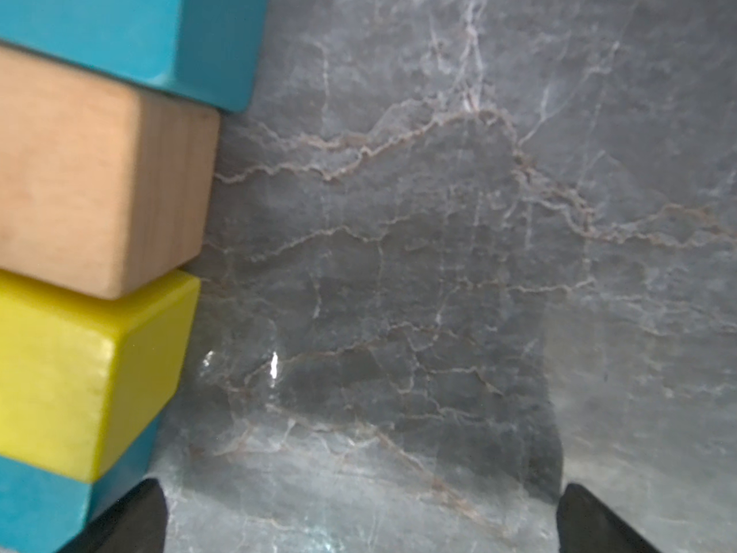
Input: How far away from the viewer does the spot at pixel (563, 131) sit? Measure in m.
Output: Approx. 0.080 m
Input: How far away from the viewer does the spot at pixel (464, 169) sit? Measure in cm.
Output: Approx. 8.2 cm
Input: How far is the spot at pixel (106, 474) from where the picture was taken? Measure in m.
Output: Approx. 0.074 m
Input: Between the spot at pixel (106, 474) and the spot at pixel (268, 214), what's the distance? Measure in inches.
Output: Approx. 2.3 in
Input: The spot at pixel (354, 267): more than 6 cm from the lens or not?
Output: Yes
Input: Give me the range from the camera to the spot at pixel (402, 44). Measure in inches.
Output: Approx. 3.0 in
